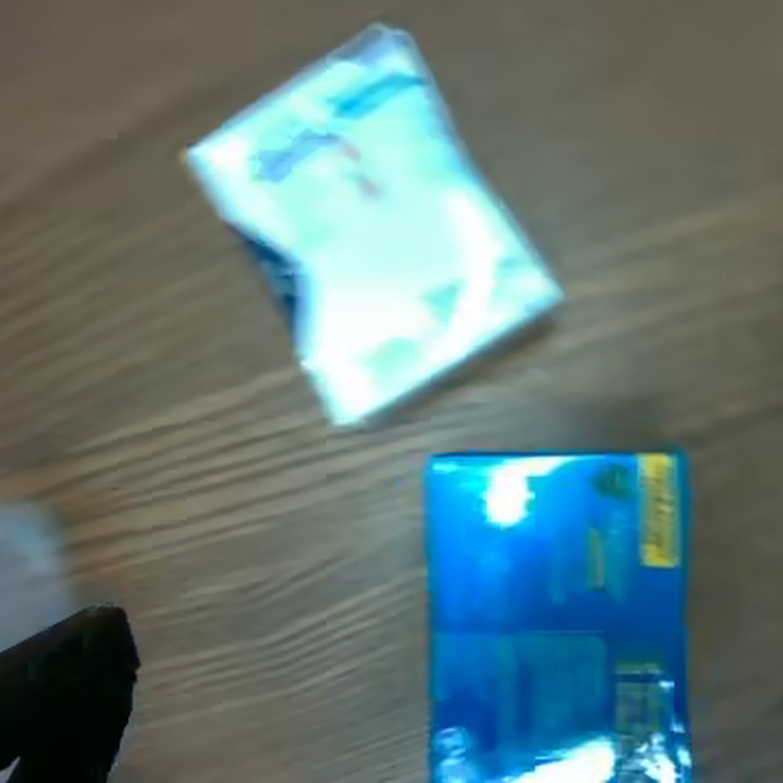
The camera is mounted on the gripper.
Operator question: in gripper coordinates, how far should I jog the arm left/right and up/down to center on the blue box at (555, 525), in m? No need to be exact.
right: 0.03 / down: 0.06
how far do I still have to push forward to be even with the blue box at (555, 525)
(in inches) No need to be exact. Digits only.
4
